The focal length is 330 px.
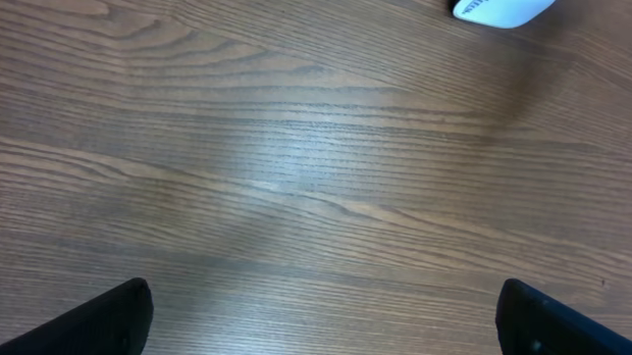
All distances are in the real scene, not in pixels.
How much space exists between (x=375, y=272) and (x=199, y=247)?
6.73 inches

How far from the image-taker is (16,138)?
0.26 m

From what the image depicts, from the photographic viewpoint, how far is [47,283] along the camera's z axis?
0.26 meters

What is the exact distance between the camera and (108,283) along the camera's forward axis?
27.3 cm

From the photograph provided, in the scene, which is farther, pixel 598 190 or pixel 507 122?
pixel 598 190

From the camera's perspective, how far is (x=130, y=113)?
277 mm

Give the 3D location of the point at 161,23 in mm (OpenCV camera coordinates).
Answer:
(-132, -131, 282)

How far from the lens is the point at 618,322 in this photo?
412 mm

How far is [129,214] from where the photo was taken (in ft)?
0.91

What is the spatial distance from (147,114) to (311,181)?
0.503 feet

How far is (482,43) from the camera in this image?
360mm

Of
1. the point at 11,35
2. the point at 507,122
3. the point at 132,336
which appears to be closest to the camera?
the point at 132,336

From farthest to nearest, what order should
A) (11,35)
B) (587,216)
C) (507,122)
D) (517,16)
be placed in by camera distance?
(587,216) > (507,122) > (517,16) > (11,35)

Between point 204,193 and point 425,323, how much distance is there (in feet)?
0.86

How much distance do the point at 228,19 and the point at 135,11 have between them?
3.00 inches

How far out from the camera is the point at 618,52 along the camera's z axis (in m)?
0.41

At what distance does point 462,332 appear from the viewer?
357 mm

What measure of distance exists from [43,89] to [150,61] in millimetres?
83

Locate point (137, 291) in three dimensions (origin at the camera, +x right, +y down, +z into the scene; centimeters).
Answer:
(-4.5, 2.9, 8.3)

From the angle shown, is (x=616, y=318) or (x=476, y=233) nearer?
(x=476, y=233)

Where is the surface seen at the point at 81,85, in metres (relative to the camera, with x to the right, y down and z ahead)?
(-0.190, -0.075, 0.268)

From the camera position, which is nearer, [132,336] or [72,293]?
[132,336]

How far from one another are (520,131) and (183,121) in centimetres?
35.8
